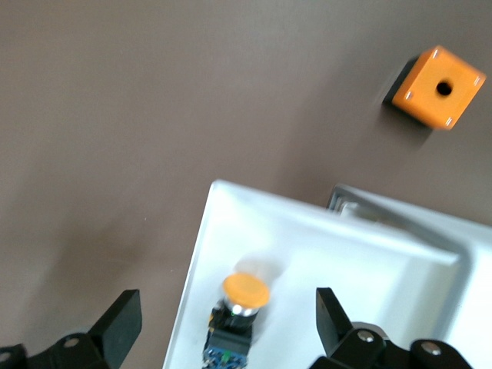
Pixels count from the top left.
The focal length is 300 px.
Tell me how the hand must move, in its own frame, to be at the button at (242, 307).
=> 0.7 centimetres right, 4.3 centimetres down and 6.4 centimetres forward
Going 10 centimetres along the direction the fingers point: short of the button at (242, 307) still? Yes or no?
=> No
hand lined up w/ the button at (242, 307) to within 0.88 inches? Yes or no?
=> No
